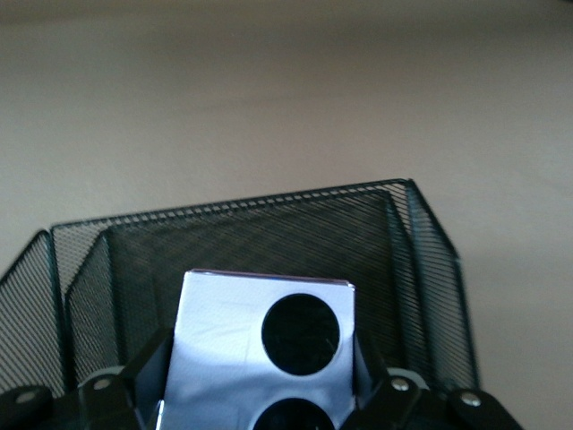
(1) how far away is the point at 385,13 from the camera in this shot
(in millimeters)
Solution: 306 millimeters.
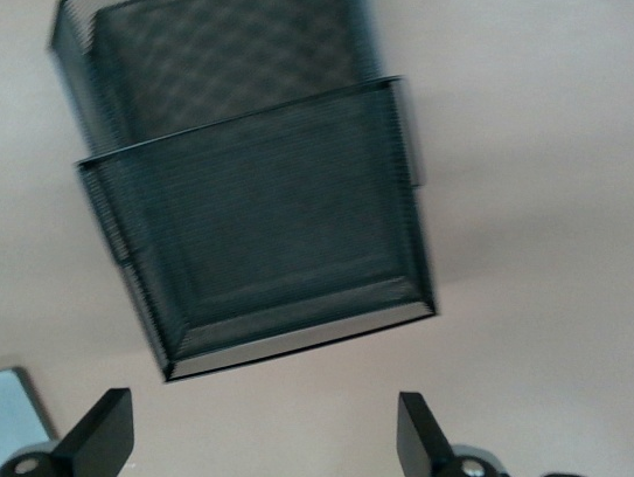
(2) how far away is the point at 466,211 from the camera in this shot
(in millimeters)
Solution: 523 millimeters.
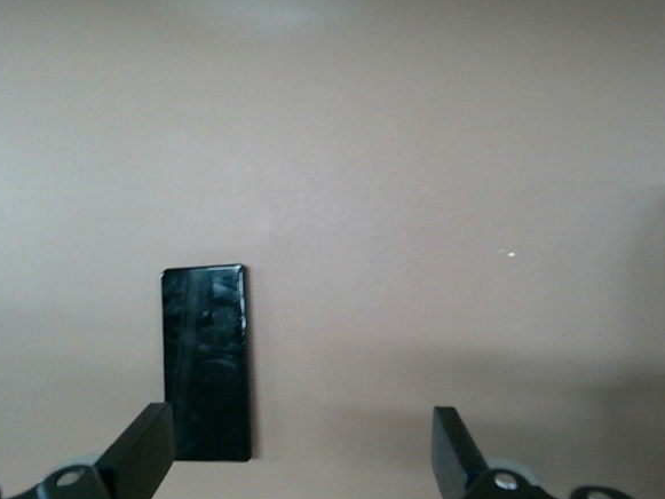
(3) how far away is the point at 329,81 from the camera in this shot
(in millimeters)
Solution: 370 millimeters.
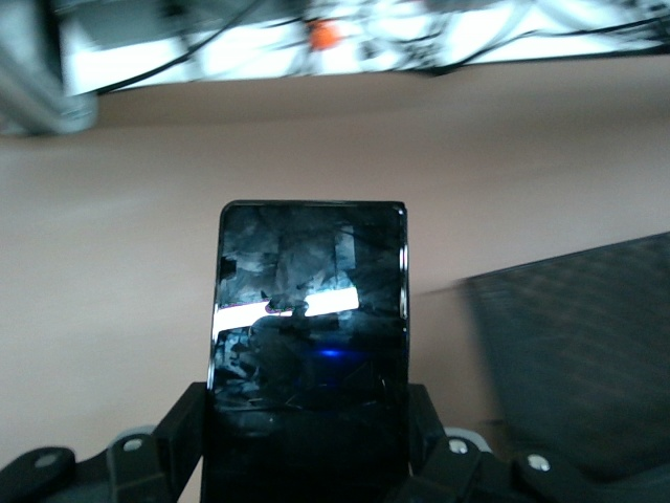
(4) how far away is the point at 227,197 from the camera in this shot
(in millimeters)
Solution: 397 millimeters.
